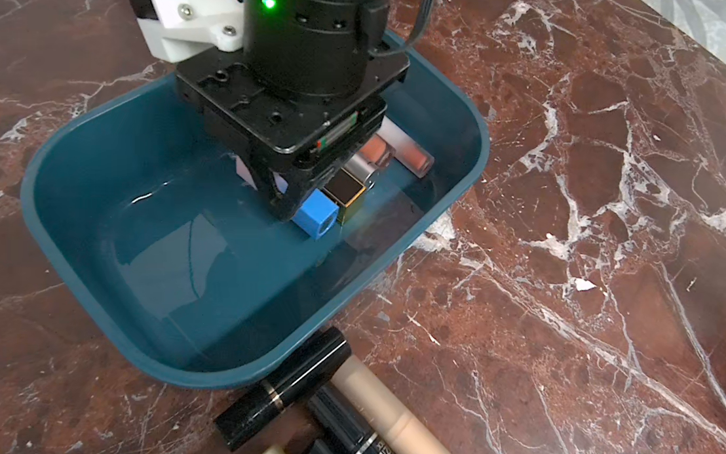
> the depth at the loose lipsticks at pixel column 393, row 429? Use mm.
243mm
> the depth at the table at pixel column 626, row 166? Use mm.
391mm
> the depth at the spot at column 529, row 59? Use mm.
444mm
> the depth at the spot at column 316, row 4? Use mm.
168mm
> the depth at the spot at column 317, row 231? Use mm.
294mm
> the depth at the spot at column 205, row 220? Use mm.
302mm
